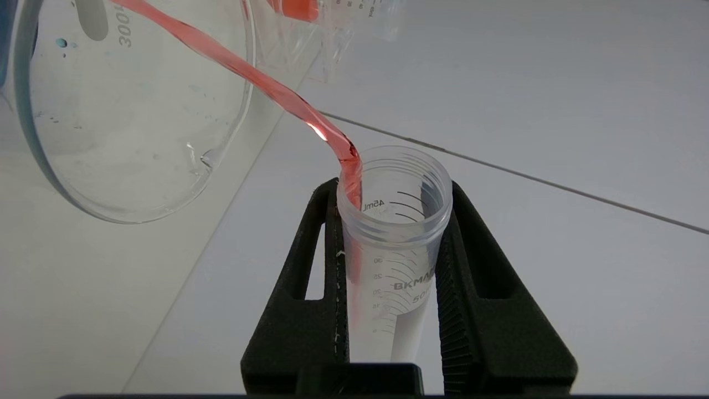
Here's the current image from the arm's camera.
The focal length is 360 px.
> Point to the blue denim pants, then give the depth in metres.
I'd need a view that shows the blue denim pants, and this one doesn't.
